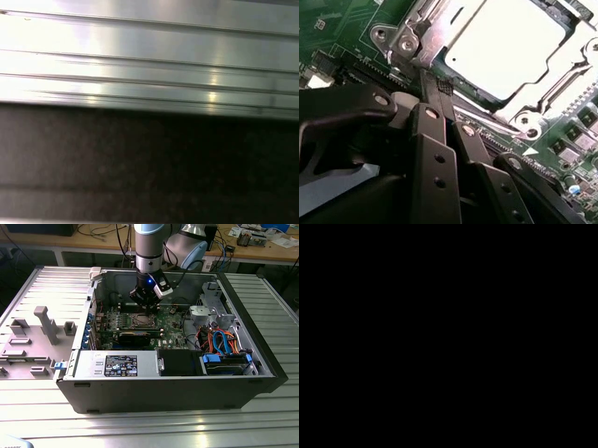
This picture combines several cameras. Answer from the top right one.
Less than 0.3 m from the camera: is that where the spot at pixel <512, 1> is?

Yes

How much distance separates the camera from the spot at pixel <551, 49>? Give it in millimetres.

Looks like 154 mm.

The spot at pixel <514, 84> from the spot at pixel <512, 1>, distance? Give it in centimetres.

roughly 3.9 cm

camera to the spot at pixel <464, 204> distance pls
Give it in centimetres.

About 9.3 cm from the camera.

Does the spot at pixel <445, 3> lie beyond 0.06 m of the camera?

Yes

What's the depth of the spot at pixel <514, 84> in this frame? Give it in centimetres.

I'd estimate 16.1 cm.

